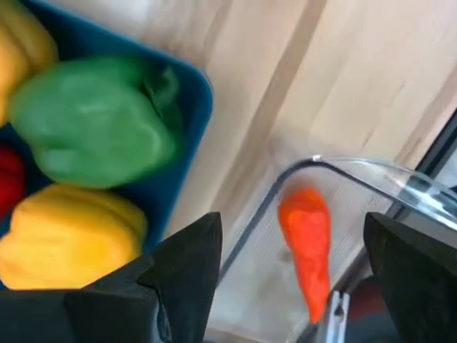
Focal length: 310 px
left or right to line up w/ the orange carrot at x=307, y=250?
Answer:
right
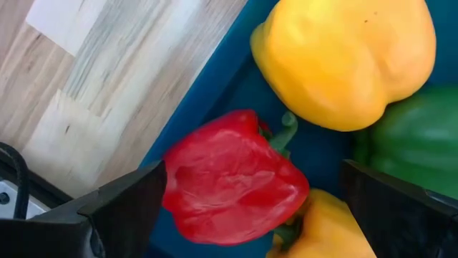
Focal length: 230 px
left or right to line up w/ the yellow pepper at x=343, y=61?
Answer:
right
